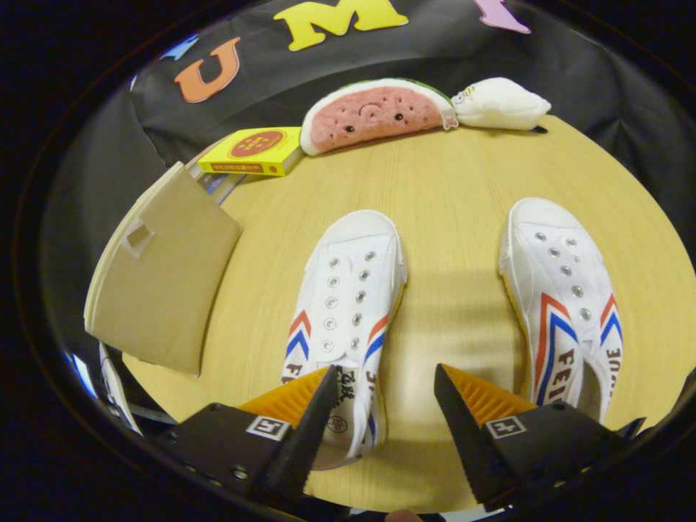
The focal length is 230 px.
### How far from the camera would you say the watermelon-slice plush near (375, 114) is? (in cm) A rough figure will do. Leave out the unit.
33

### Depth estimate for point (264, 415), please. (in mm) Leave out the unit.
78

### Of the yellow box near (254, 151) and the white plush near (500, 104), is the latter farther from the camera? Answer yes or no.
no

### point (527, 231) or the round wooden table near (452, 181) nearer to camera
point (527, 231)

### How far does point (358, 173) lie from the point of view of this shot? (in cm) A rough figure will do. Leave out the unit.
34

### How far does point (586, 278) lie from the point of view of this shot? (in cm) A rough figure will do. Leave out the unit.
9

